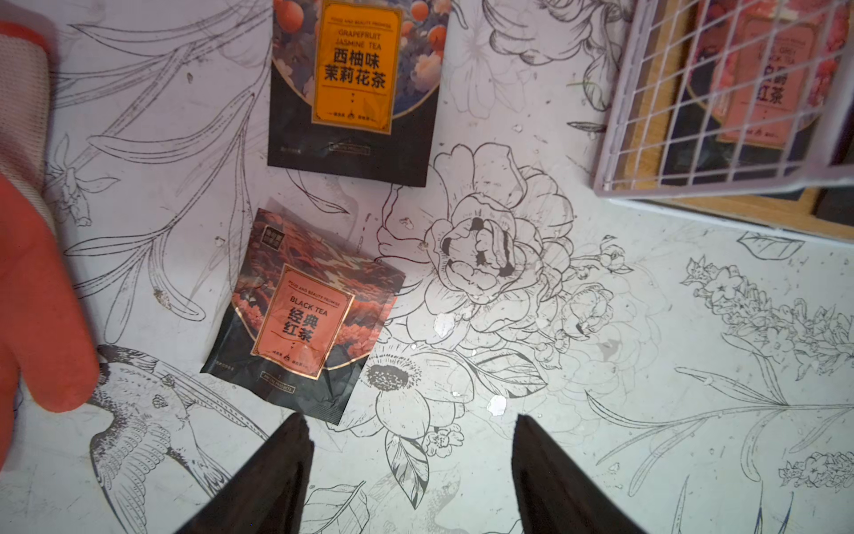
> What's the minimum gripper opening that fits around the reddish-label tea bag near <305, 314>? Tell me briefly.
To grasp the reddish-label tea bag near <305, 314>, the gripper must open about 2.9in.
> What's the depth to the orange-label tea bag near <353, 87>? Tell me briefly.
Relative to the camera, the orange-label tea bag near <353, 87> sits at a depth of 5.4in.
